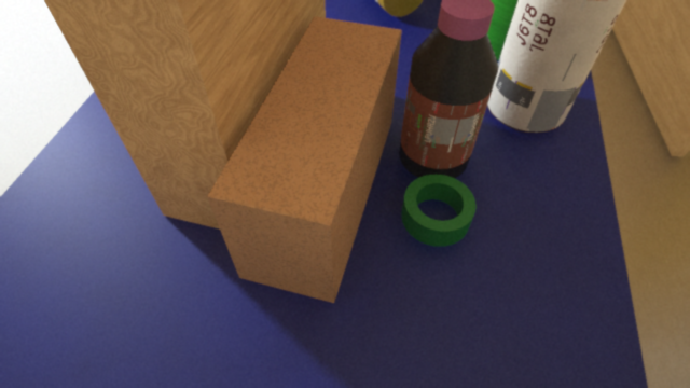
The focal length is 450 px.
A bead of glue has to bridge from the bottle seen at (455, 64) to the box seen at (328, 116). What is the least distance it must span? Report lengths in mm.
13 mm
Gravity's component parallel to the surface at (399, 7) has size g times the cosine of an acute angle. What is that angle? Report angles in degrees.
0°
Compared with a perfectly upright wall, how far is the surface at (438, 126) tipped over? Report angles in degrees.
0°
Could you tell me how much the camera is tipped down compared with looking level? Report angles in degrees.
52°
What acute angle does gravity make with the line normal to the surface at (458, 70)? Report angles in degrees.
60°
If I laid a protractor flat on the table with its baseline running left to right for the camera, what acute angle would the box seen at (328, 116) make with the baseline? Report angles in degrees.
74°
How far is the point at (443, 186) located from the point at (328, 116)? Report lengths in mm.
107 mm
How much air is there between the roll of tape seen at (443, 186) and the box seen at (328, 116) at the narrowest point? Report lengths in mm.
27 mm
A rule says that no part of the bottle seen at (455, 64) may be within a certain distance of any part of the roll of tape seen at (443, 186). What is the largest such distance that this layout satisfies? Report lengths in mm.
9 mm
